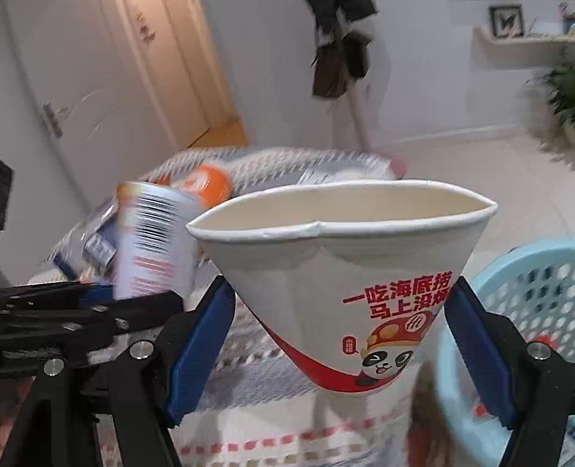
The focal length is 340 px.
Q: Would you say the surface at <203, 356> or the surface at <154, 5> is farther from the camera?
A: the surface at <154, 5>
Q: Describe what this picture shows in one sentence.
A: A black gripper holds a red, cup-like item with a cartoon face over a patterned cloth, with a light blue round container to the right and other items in the background.
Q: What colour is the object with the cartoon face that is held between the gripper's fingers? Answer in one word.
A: Red
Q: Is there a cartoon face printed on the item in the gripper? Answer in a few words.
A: Yes, there is.
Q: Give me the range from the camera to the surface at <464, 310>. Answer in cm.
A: ~9.4 centimetres
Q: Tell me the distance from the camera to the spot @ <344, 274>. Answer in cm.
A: ~8.9 centimetres
